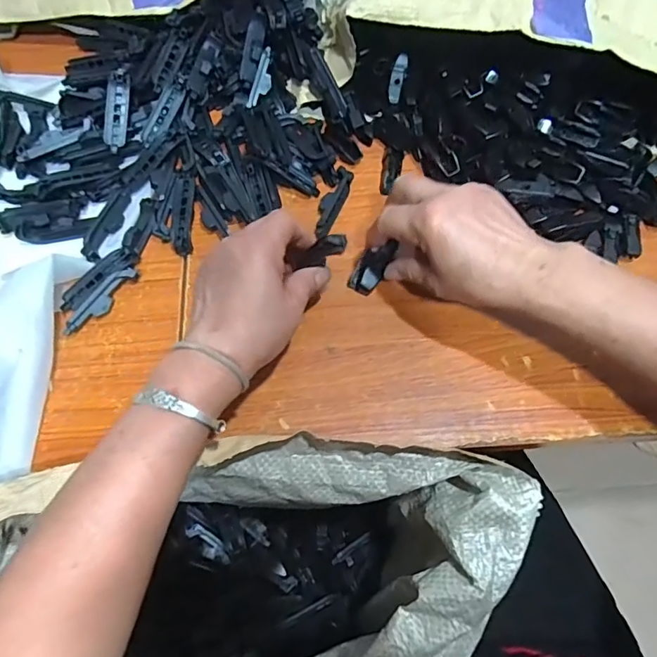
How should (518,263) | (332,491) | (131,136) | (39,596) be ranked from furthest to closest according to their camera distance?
(131,136), (332,491), (518,263), (39,596)

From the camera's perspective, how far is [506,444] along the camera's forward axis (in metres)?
0.368

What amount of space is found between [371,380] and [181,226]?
21.2cm

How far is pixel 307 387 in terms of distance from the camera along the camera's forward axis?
38.7 cm

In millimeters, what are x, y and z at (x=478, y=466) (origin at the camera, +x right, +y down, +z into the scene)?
(107, 98, 348)

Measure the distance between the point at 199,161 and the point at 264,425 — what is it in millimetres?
250

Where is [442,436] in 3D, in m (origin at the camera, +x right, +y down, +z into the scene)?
(0.086, 0.082, 0.371)

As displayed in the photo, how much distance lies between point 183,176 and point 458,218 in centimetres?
25.8

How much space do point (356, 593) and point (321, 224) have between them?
361 mm

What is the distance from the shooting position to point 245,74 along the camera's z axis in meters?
0.478

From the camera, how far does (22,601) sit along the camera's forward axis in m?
0.227

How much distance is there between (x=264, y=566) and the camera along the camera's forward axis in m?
0.471

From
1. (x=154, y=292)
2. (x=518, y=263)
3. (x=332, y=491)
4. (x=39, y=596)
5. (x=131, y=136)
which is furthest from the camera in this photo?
(x=131, y=136)

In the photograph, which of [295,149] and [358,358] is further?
[295,149]

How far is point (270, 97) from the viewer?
48.6cm

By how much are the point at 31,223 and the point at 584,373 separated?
1.591ft

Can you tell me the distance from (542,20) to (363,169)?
18.3cm

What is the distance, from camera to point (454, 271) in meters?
0.329

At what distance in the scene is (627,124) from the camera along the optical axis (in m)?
0.459

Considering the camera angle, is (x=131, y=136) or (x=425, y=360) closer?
(x=425, y=360)

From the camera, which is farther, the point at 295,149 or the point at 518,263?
the point at 295,149

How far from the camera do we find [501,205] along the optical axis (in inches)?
13.44

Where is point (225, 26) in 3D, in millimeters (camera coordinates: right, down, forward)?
(-100, -292, 474)
